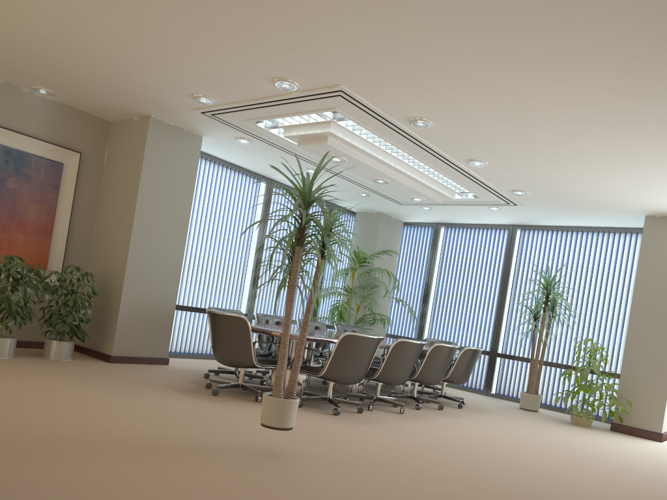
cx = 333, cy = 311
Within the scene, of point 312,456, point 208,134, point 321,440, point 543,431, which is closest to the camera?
point 312,456

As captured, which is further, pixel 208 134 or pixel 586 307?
pixel 586 307

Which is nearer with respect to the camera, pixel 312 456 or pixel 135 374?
pixel 312 456

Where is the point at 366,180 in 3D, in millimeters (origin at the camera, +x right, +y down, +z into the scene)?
(487, -1943, 8509)

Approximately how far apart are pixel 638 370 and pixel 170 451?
22.1ft

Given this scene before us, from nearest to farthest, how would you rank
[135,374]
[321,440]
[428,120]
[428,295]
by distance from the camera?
[321,440], [428,120], [135,374], [428,295]

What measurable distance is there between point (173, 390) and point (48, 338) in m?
1.97

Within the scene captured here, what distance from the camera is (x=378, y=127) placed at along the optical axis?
610cm

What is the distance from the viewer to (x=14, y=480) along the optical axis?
2.70 m

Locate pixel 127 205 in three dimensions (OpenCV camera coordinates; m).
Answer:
(-2.54, -1.30, 7.07)

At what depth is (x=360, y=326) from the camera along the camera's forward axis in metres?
10.9

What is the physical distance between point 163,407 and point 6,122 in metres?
4.15

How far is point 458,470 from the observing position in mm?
4289

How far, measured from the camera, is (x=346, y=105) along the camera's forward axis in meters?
5.62

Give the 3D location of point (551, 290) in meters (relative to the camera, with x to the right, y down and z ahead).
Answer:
(3.23, -0.30, 8.53)

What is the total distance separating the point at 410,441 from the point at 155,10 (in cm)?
403

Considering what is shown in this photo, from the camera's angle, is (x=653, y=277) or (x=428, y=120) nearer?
(x=428, y=120)

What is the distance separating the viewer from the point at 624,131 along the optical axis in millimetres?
5166

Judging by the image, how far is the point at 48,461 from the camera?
10.0ft

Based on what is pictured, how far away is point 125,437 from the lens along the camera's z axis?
3739 mm

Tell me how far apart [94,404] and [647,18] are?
465 cm

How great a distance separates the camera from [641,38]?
3.64m

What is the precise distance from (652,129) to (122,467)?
502 cm
